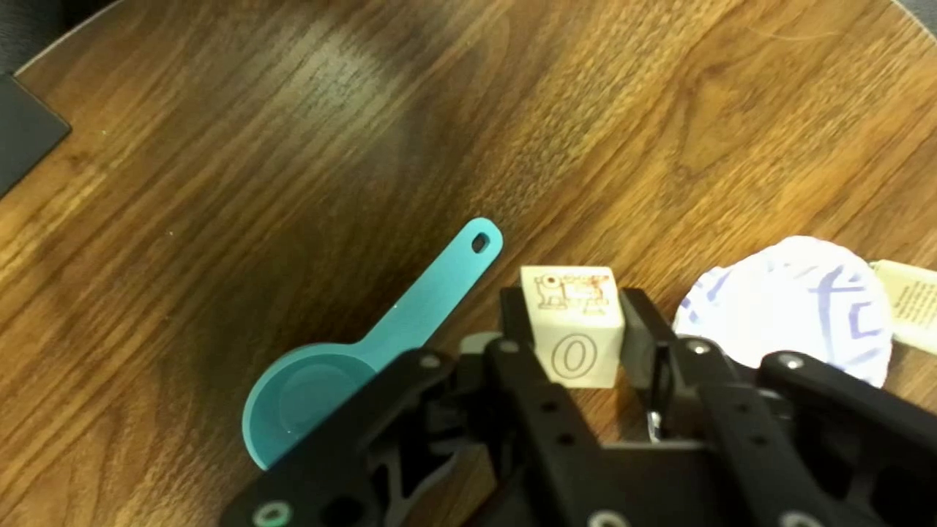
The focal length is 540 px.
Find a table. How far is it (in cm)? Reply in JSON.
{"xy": [622, 146], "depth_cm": 26.8}
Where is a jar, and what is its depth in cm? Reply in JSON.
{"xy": [908, 301], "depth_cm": 29.5}
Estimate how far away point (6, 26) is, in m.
0.200
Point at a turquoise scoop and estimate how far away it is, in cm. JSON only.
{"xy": [383, 342], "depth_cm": 23.3}
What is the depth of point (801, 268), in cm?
27.0
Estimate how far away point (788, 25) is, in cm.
27.4
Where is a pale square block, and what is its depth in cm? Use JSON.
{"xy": [575, 348], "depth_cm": 15.5}
